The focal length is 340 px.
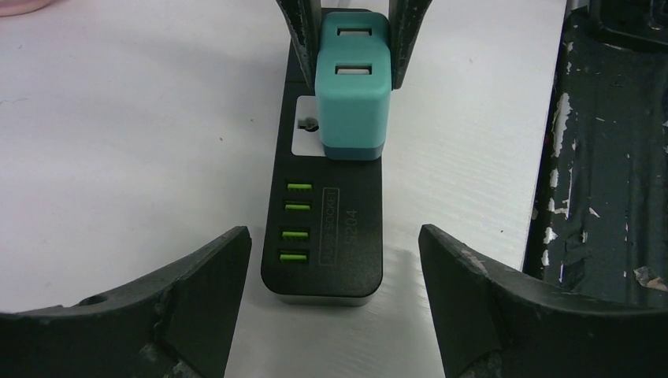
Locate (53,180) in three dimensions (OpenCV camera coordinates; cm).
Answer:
(-15.4, -0.5, 18.2)

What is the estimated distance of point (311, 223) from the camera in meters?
0.141

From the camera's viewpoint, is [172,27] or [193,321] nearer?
[193,321]

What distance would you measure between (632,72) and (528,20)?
0.072 metres

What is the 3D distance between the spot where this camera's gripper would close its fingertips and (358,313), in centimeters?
4.0

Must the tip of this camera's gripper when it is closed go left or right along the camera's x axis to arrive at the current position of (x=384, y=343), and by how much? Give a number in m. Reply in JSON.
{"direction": "right", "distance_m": 0.022}

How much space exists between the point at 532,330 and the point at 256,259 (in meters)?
0.128

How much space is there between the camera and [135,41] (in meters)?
0.223

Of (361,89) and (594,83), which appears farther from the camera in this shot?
(594,83)

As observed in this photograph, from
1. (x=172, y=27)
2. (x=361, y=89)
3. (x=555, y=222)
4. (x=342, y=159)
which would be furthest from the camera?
(x=172, y=27)

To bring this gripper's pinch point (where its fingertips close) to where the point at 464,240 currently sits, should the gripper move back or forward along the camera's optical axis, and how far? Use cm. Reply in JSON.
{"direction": "forward", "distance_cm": 2.1}

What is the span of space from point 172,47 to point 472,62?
0.637 feet

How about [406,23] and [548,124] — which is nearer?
[406,23]

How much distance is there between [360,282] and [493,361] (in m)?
0.059

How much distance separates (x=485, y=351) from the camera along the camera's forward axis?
85 millimetres

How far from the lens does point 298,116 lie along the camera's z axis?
0.532 feet

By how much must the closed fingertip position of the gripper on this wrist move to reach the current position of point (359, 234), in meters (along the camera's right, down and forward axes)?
(0.010, -0.001, -0.010)

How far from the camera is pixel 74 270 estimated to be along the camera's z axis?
0.163m

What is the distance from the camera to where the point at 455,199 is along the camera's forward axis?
17.9 centimetres

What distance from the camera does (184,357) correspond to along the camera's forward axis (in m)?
0.085

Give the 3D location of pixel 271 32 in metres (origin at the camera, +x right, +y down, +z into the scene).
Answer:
(-0.045, -0.105, 0.226)

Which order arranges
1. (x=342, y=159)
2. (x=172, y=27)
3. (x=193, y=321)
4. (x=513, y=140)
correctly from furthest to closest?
(x=172, y=27) > (x=513, y=140) > (x=342, y=159) > (x=193, y=321)

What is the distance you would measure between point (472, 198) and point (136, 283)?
154 mm

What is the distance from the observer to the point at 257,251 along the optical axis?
0.548 ft

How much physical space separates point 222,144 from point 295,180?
0.217 feet

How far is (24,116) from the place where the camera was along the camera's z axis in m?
0.198

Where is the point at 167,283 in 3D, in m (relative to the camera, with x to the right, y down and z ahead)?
(-0.043, 0.023, 0.085)
